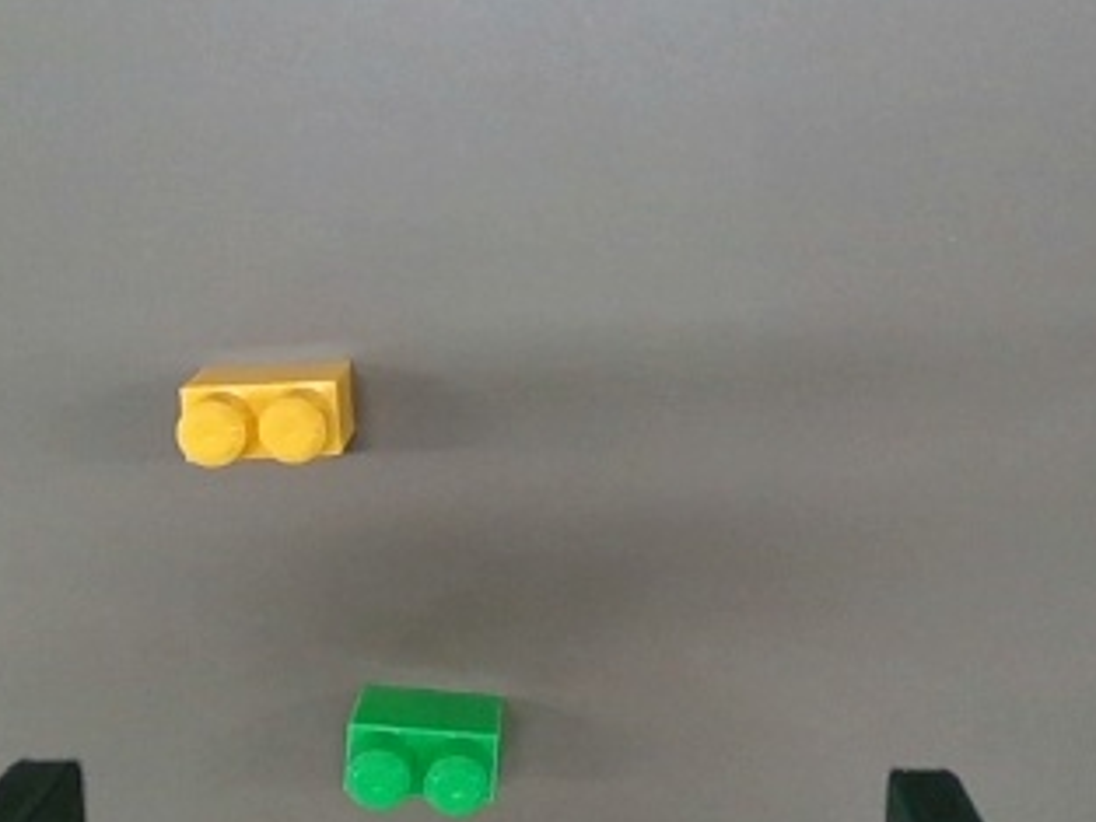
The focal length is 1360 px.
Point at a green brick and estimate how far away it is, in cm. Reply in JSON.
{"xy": [432, 743], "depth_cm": 56.3}
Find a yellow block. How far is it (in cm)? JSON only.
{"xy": [243, 411], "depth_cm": 53.4}
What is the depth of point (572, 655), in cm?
60.0
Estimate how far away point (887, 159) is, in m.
0.567
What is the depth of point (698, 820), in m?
0.615
